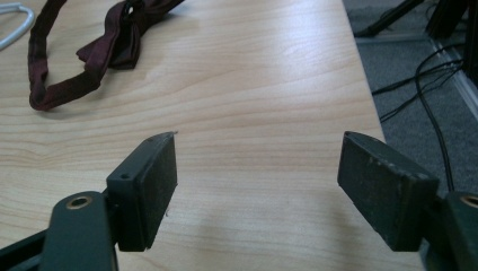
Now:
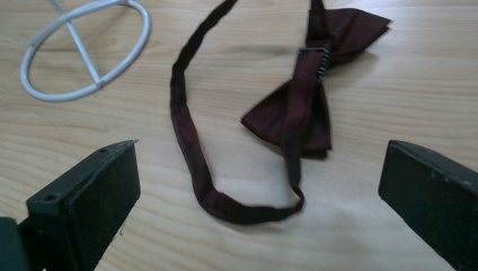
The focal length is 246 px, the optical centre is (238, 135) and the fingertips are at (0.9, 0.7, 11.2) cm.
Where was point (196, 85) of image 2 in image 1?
[58, 48]
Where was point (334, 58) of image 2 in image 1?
[147, 10]
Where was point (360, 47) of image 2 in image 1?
[167, 4]
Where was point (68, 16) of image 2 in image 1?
out of view
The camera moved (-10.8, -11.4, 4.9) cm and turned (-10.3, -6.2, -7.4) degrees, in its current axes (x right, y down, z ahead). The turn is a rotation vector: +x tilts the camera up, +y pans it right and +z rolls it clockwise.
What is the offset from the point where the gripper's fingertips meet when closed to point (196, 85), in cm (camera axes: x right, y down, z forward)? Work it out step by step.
Same point in image 1: (58, 48)
Lens distortion: small
With the camera's turn undone = (58, 48) rotated by (10.3, 6.2, 7.4) degrees = (98, -19)
Parallax in y = -19 - 85 = -104 px
Pixels from centre = -19 - 135 = -154 px
Depth = (focal length * move down - pixels from centre * move ahead) / parallax = (246 * (-11.4) - (-154) * 4.9) / (-104) = (-2804.4 - (-754.6)) / (-104) = -2049.8 / (-104) = 19.7 cm
Right of the camera = (x - centre x) * depth / focal length = (196 - 238) * 19.7 / 246 = -3.4 cm
Down from the camera = (y - centre y) * depth / focal length = (85 - 135) * 19.7 / 246 = -4.0 cm
From the fingertips = (right, down, depth) - fingertips = (-3.4, -4.0, 19.7) - (0.9, 0.7, 11.2) = (-4.3, -4.7, 8.5) cm
Is that point where the fingertips would close? no
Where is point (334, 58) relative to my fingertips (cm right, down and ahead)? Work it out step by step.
Same point in image 1: (147, 10)
Lens distortion: small
With the camera's turn undone = (147, 10) rotated by (10.3, 6.2, 7.4) degrees = (188, -57)
Parallax in x = 188 - 334 = -146 px
Pixels from centre = 188 - 238 = -50 px
Depth = (focal length * move right - pixels from centre * move ahead) / parallax = (246 * (-10.8) - (-50) * 4.9) / (-146) = (-2656.8 - (-245)) / (-146) = -2411.8 / (-146) = 16.5 cm
Right of the camera = (x - centre x) * depth / focal length = (334 - 238) * 16.5 / 246 = 6.4 cm
Down from the camera = (y - centre y) * depth / focal length = (58 - 135) * 16.5 / 246 = -5.2 cm
From the fingertips = (right, down, depth) - fingertips = (6.4, -5.2, 16.5) - (0.9, 0.7, 11.2) = (5.5, -5.9, 5.3) cm
Is that point where the fingertips would close? no
